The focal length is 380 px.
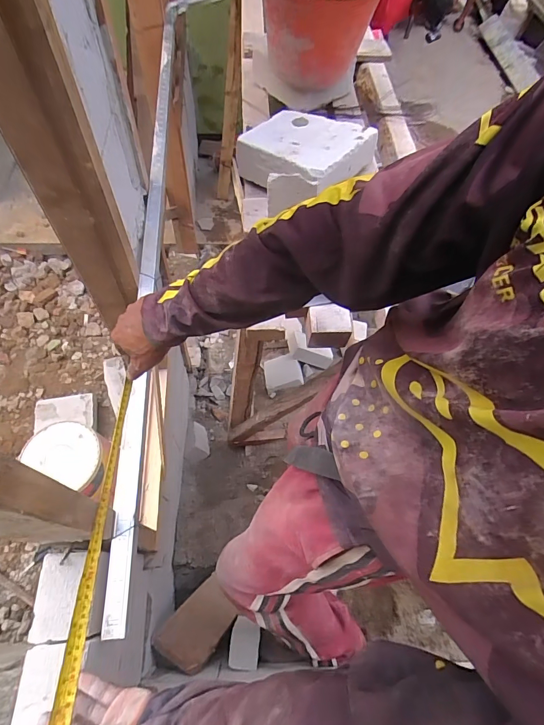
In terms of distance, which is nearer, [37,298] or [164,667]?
[164,667]

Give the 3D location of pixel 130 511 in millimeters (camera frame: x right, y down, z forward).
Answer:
(-222, 231, 585)

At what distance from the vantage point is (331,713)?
0.990 feet

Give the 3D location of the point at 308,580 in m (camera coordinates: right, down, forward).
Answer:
(0.052, 0.321, 0.567)

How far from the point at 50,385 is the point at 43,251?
1.056 meters

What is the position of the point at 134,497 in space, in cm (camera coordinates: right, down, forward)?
(-22.0, 21.3, 59.8)

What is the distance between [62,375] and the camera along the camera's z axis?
1872 millimetres

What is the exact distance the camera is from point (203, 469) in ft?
5.058

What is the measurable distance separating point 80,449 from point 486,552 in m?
1.360

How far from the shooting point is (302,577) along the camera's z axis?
56.4cm

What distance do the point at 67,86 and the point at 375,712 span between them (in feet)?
2.225

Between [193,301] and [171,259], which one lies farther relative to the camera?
[171,259]

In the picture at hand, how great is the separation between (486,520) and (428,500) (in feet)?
0.196

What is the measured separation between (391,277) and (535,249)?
0.371 ft

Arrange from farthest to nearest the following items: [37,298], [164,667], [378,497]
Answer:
[37,298]
[164,667]
[378,497]

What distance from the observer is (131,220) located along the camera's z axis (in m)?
0.812

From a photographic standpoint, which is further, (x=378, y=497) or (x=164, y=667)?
(x=164, y=667)

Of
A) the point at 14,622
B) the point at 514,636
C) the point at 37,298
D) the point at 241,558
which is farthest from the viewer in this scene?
the point at 37,298

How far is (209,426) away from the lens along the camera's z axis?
69.23 inches

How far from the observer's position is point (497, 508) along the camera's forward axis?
0.784 ft

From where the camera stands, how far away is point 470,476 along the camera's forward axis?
10.53 inches

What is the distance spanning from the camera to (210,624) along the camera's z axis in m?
0.995

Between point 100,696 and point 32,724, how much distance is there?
106 millimetres
